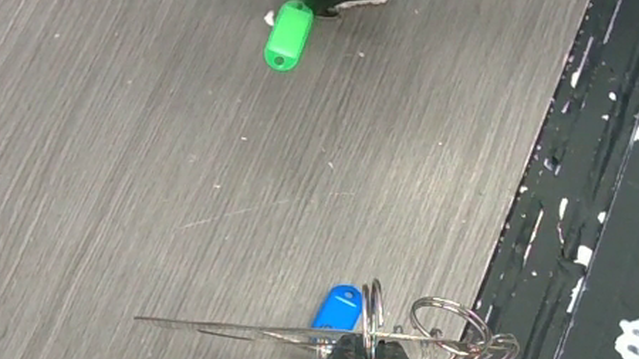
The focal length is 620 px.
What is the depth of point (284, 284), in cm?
37.2
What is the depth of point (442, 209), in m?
0.391
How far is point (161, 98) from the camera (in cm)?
38.0
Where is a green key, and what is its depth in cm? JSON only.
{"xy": [294, 17], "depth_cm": 38.6}
